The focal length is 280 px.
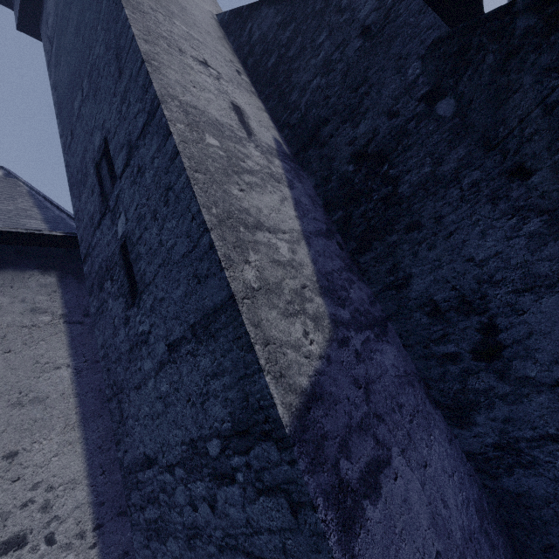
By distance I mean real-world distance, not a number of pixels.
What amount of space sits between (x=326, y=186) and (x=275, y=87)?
231 centimetres

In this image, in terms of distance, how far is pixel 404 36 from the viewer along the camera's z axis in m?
3.58

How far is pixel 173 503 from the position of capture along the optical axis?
2850mm

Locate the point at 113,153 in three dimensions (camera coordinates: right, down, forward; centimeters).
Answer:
(-226, -172, 382)

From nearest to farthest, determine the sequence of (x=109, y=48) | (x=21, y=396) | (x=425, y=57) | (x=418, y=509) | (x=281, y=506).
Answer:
1. (x=281, y=506)
2. (x=418, y=509)
3. (x=425, y=57)
4. (x=109, y=48)
5. (x=21, y=396)

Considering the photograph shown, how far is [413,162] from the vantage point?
3547mm

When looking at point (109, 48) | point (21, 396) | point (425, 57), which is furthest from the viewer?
point (21, 396)

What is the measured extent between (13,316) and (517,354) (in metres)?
7.00

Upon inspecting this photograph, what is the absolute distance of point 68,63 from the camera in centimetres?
534

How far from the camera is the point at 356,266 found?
4.05 m

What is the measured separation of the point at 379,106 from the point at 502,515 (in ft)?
16.7

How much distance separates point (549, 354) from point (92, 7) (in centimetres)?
763

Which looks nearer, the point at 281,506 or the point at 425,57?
the point at 281,506

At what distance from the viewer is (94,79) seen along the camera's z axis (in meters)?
4.31

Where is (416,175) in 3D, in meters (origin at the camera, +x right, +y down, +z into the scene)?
(1.73, -1.31, 3.53)

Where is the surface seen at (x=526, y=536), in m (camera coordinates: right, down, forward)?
(2.56, 2.67, 2.90)

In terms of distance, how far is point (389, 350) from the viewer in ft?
11.0

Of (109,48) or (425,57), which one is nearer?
(425,57)

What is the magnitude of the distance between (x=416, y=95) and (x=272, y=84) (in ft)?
9.16

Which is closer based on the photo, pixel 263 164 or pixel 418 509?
pixel 418 509

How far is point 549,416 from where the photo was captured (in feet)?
9.04

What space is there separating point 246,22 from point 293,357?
6.77m

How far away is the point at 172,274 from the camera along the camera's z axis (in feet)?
9.16
